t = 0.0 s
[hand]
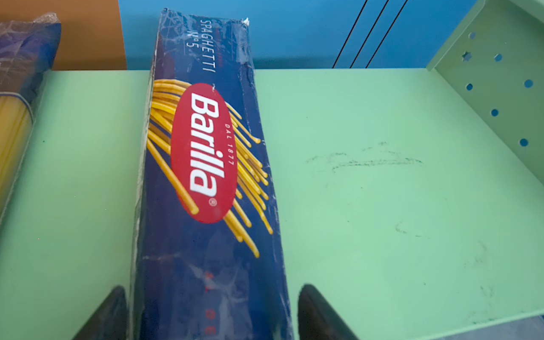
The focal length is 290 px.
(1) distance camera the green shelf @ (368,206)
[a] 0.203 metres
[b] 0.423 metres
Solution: [a]
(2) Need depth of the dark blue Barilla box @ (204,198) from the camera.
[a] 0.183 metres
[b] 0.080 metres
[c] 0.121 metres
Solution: [c]
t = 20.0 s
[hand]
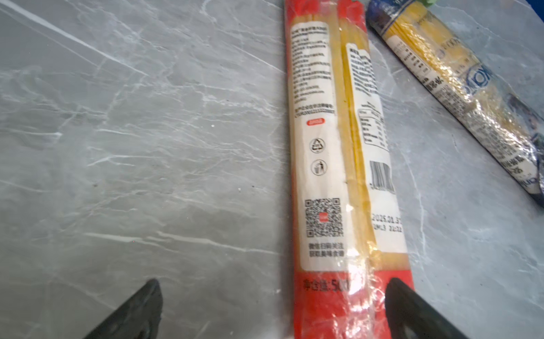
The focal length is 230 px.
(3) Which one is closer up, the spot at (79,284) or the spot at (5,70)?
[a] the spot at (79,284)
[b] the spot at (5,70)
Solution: [a]
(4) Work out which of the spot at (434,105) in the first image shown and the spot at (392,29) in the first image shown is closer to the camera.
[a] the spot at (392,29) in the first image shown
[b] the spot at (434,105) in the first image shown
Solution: [b]
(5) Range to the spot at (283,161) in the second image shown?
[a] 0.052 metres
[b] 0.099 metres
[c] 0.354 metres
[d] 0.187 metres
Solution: [d]
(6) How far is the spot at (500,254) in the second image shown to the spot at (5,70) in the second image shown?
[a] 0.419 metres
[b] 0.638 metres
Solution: [a]
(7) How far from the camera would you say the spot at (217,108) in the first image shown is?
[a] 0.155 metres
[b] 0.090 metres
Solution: [a]
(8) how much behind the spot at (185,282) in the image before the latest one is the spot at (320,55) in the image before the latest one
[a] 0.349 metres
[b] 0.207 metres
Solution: [a]
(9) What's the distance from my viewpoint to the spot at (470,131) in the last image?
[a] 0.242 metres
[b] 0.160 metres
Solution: [a]
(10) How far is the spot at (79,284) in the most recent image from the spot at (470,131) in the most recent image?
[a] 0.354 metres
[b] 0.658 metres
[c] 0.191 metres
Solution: [a]
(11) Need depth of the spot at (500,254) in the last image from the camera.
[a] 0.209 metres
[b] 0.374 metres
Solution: [a]
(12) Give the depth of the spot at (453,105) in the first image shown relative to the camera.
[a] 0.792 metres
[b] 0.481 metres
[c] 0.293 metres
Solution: [c]
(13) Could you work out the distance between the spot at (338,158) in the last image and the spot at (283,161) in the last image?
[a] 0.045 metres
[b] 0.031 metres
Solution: [a]
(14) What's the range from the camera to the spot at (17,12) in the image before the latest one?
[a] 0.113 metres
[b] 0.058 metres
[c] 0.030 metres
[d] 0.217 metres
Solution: [d]
